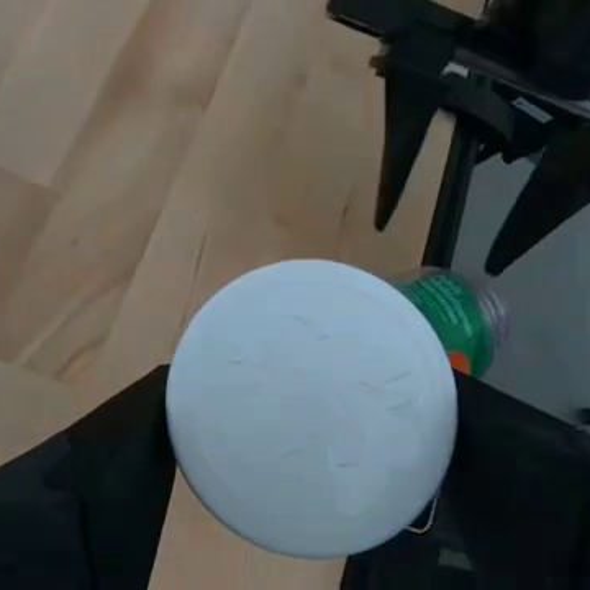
Q: Set the gripper width for the white round cap at (x=312, y=408): how wide is it? I need it in meters.
A: 0.048 m
Q: Range to the white round cap at (x=312, y=408)? I need it in meters.
A: 0.086 m
